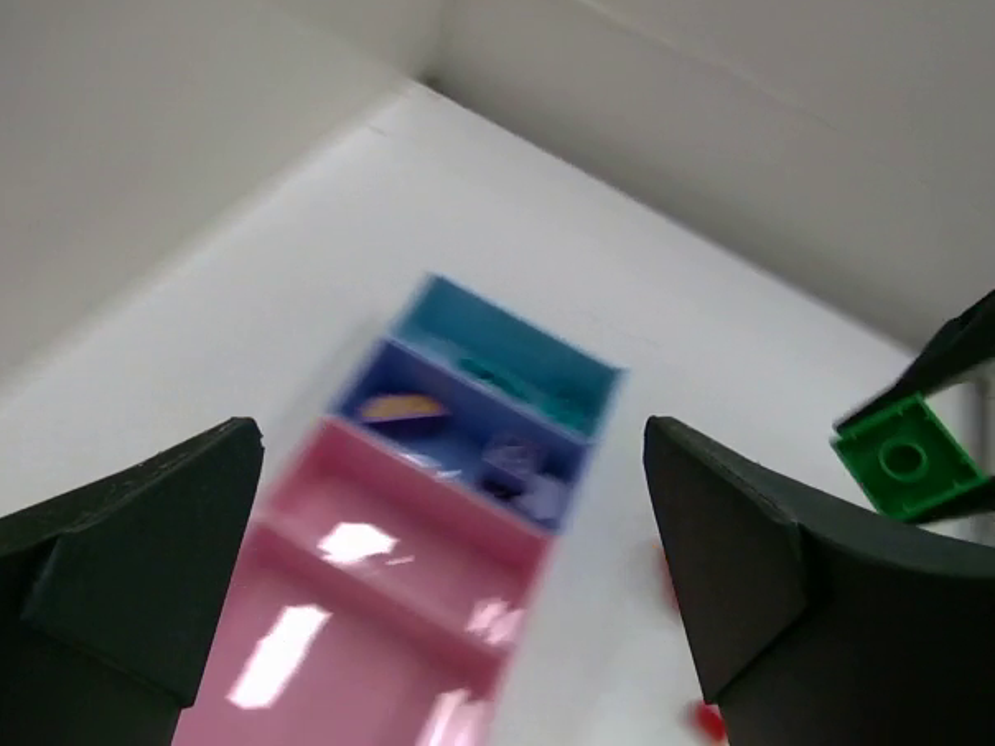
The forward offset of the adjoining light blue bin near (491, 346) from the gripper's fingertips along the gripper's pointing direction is 248 mm.
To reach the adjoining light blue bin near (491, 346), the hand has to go right.
